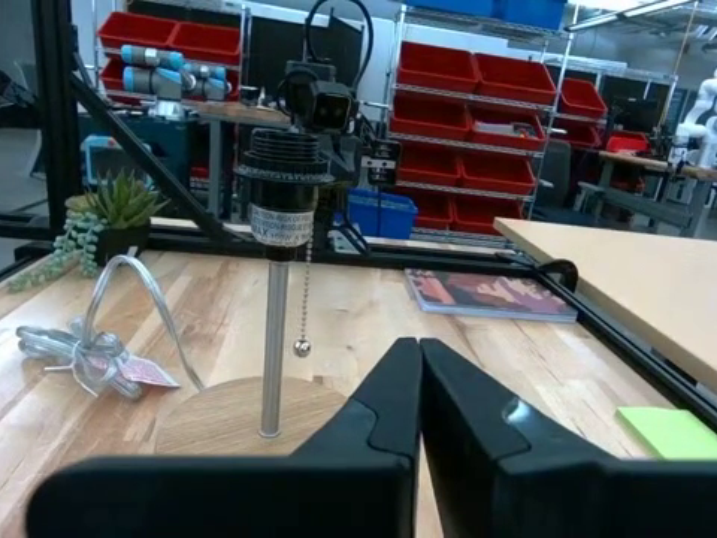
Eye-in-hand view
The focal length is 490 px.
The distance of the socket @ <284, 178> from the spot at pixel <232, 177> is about 256.9 cm.
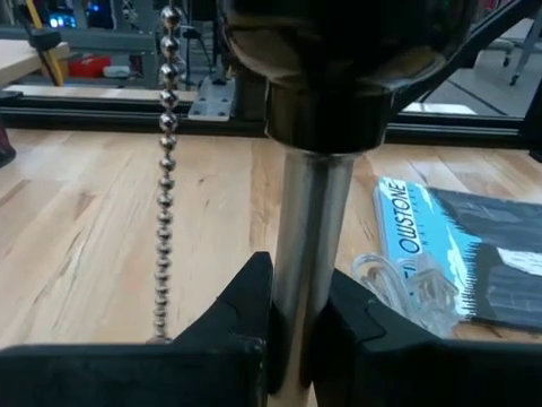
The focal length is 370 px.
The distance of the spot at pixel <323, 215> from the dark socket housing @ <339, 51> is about 2.7 cm.
